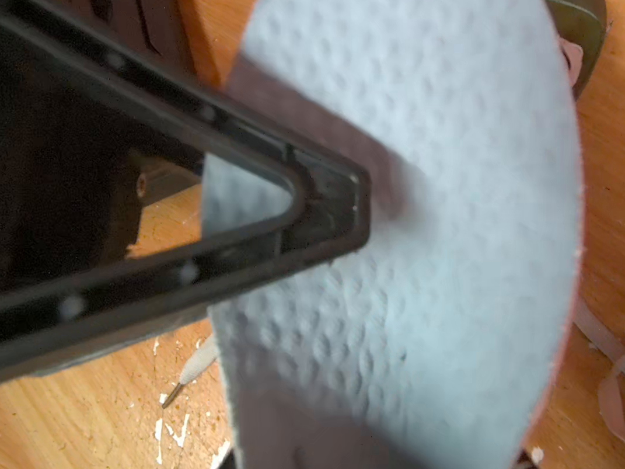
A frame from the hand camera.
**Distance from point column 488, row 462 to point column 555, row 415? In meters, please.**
0.182 m.

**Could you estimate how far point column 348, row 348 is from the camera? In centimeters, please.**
8.0 cm.

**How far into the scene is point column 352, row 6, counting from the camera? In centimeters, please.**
6.4 cm.

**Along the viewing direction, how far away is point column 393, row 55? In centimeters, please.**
6.3 cm.

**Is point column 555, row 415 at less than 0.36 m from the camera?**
Yes.

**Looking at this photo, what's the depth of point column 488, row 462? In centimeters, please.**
7.0 cm.

